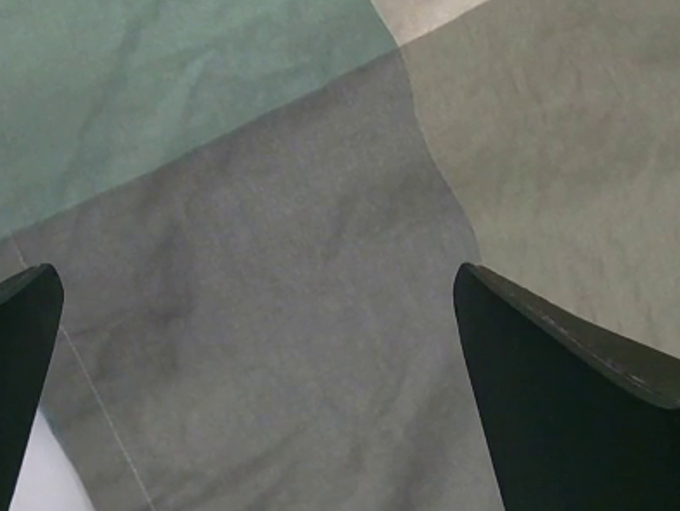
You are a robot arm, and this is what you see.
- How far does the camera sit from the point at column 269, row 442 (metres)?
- 0.315 metres
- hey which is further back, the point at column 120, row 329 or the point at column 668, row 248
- the point at column 668, row 248
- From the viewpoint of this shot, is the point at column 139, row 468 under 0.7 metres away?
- yes
